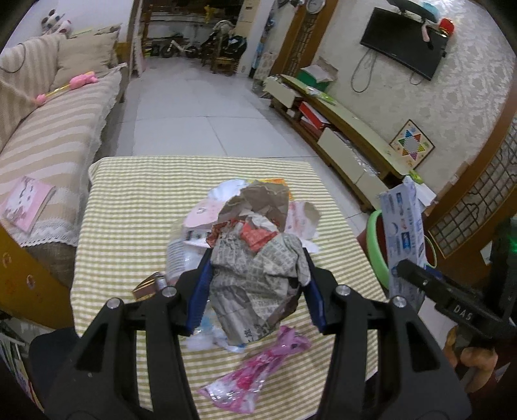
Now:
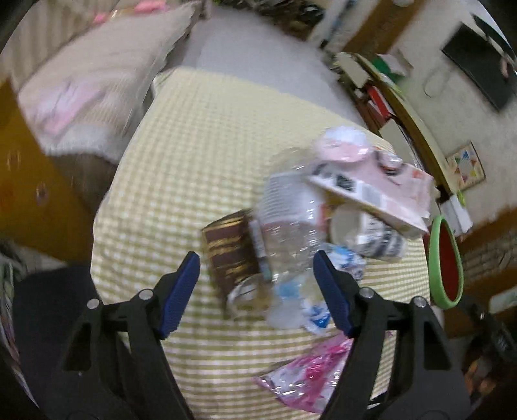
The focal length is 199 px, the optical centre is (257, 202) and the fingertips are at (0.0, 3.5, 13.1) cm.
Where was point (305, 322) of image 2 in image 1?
[224, 344]
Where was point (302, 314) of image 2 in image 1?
[218, 339]
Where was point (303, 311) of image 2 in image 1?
[218, 337]
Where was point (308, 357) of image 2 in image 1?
[239, 372]
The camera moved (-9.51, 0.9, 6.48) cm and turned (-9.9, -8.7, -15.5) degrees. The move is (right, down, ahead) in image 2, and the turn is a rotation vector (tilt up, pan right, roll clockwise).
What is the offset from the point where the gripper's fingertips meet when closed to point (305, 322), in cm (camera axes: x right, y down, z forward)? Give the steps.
Same point in image 1: (224, 344)
Lens distortion: too large to triangulate
Depth by eye ≈ 14.9 cm
Right of the camera ≈ 4.2 cm
Down from the camera ≈ 10.5 cm
From the fingertips = (right, down, depth) − fingertips = (4.2, 10.5, 14.9) − (0.0, 3.5, 13.1) = (4.2, 7.0, 1.8) cm
Is that point where the fingertips would close? no
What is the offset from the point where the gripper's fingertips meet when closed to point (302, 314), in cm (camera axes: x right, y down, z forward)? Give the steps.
Same point in image 1: (218, 339)
Lens distortion: too large to triangulate
Depth by eye ≈ 14.7 cm
Right of the camera ≈ 3.8 cm
Down from the camera ≈ 9.5 cm
From the fingertips = (right, down, depth) − fingertips = (3.8, 9.5, 14.7) − (0.0, 3.5, 13.1) = (3.8, 6.0, 1.6) cm
Is that point where the fingertips would close? no
